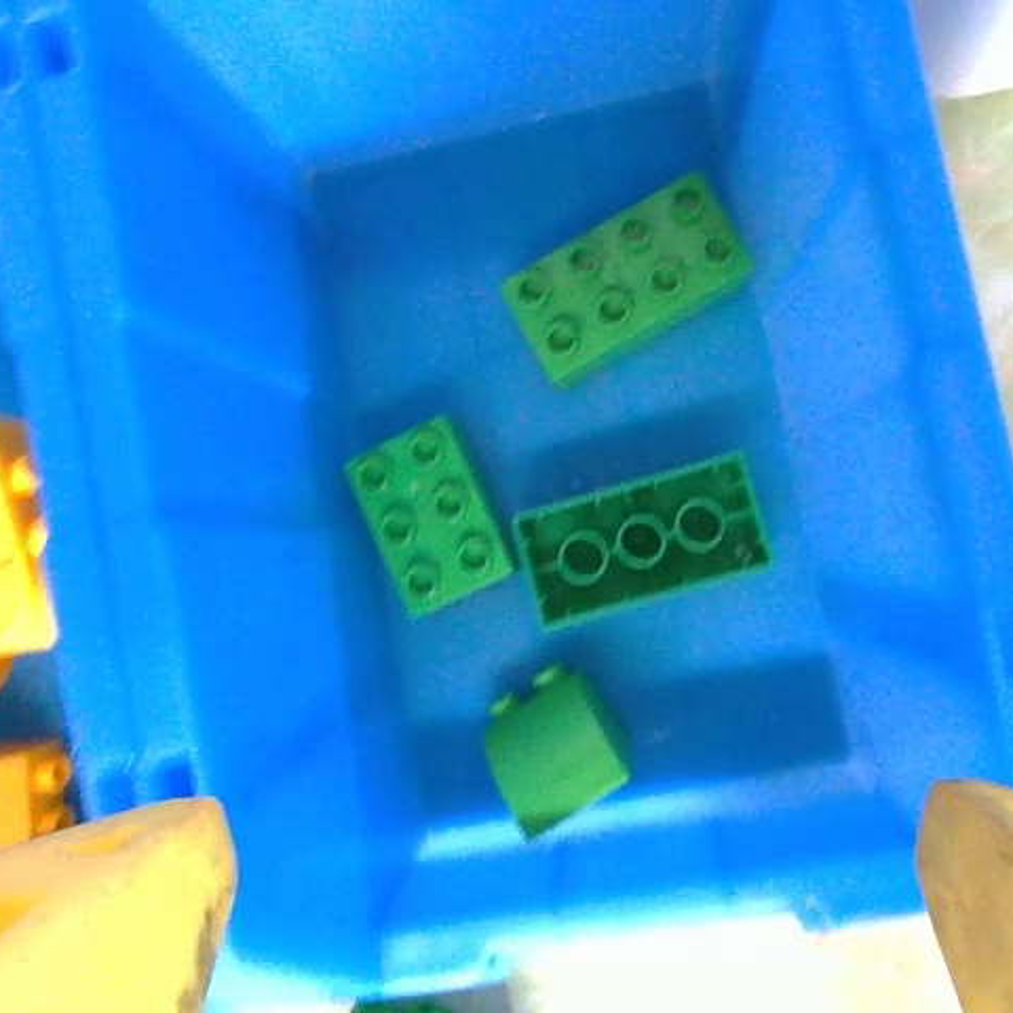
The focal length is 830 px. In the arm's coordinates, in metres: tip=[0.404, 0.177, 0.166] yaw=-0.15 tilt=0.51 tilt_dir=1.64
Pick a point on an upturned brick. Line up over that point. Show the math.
Upturned brick: pixel (642, 541)
Going straight down, the gripper lands at: (634, 664)
Gap right in the picture ≈ 0.004 m
Gap up in the picture ≈ 0.035 m
Picture right, in the arm's axes = (cos(yaw), sin(yaw)) = (cos(-0.15), sin(-0.15)) = (0.989, -0.149)
Picture up, in the arm's axes = (-sin(yaw), cos(yaw)) = (0.149, 0.989)
Move = gap right × picture right + gap up × picture up = 0.004 × (0.989, -0.149) + 0.035 × (0.149, 0.989) = (0.009, 0.034) m
Goal = tip + move = (0.404, 0.177) + (0.009, 0.034) = (0.413, 0.211) m
Length of the move = √(0.009² + 0.034²) = 0.035 m
Already lined up (within 0.02 m)? 0.035 ≥ 0.02, so no
